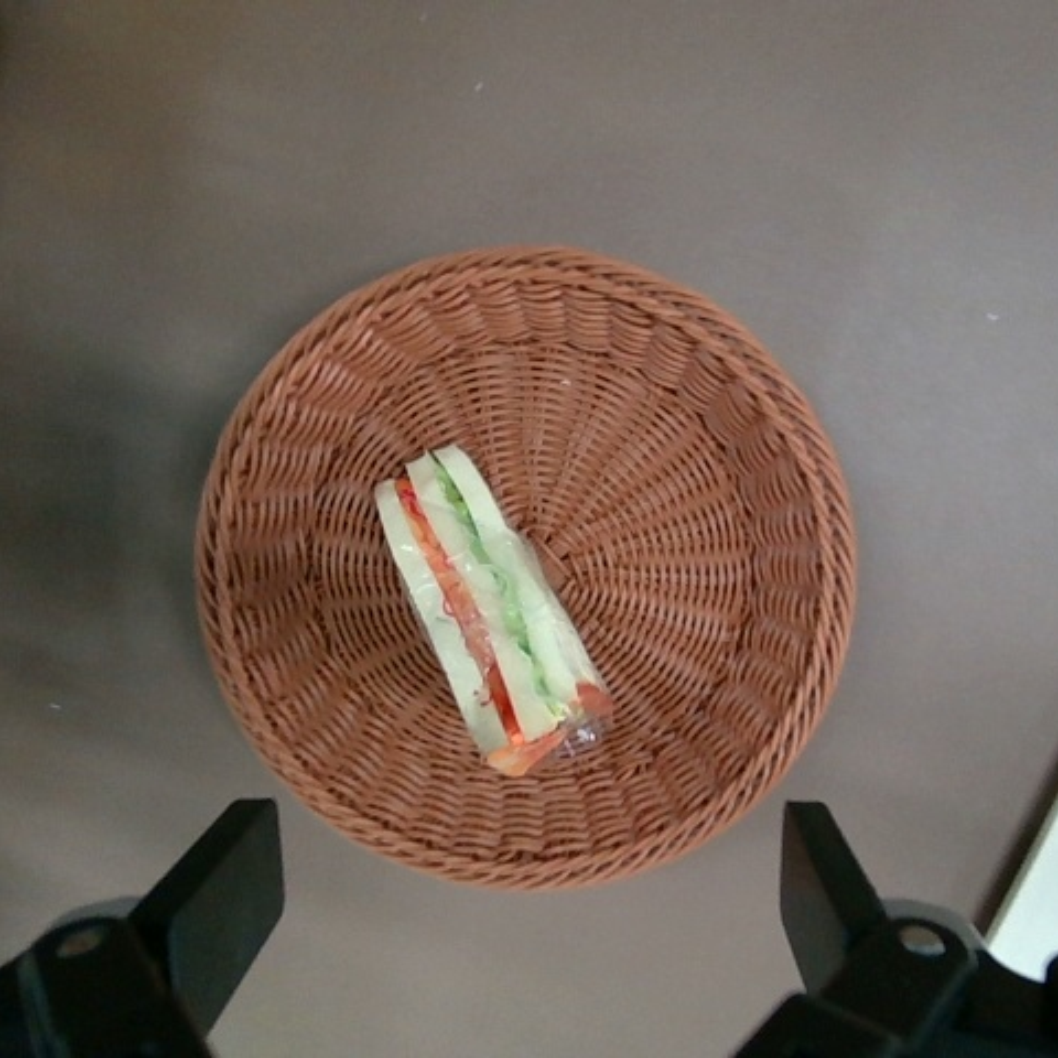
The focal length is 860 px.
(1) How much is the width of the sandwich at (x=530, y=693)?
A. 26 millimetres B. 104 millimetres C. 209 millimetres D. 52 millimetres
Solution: D
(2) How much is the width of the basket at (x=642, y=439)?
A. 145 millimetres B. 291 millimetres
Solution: B
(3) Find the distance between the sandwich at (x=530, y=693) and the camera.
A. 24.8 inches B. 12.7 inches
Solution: B
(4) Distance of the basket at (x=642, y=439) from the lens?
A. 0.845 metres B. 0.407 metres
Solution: B
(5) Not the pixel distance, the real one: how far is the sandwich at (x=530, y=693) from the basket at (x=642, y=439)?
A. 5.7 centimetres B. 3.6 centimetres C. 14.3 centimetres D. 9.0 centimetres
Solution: C
